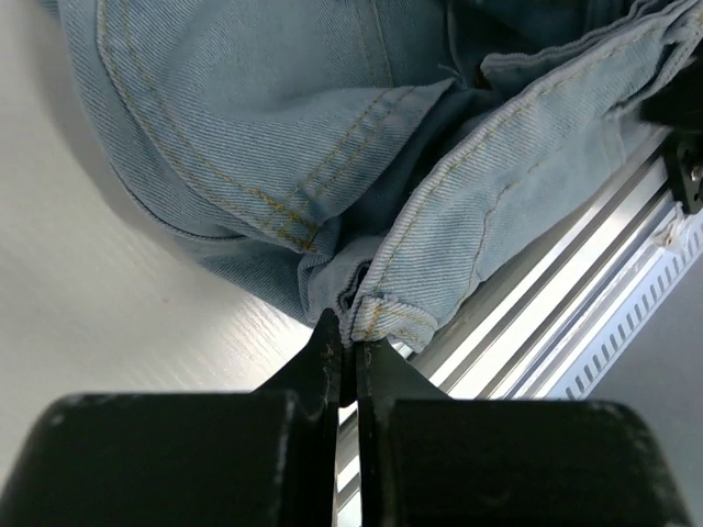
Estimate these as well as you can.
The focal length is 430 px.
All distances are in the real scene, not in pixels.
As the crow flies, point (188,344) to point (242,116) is nine centimetres.
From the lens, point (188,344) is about eighteen centimetres away.
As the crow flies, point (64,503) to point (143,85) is fourteen centimetres.
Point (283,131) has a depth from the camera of sixteen centimetres.
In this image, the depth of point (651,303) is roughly thirty-four centimetres.
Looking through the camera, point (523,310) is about twenty-seven centimetres away.
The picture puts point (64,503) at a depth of three centimetres.
